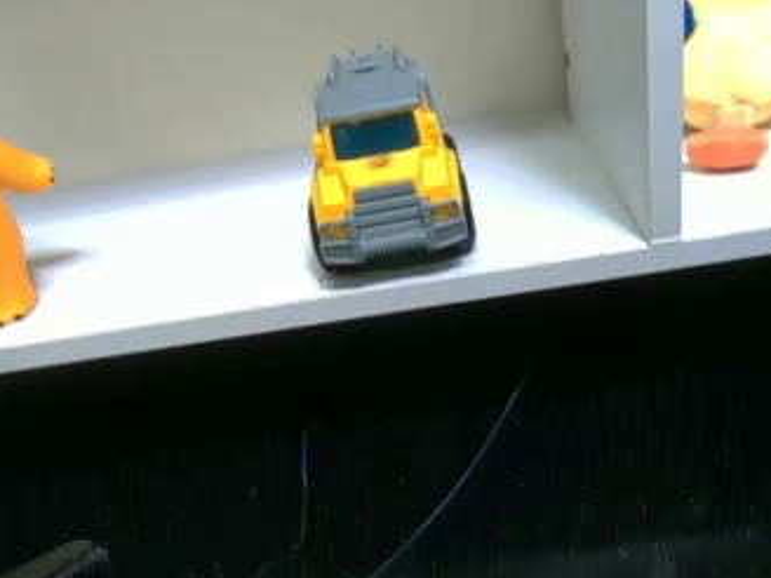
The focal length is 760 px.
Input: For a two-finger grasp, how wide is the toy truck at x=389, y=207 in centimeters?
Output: 5.5 centimetres.
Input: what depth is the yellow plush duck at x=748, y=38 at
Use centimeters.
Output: 32.3 centimetres.
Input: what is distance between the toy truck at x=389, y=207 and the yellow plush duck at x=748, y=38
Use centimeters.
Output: 17.6 centimetres.
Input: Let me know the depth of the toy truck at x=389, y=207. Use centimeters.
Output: 28.4 centimetres.
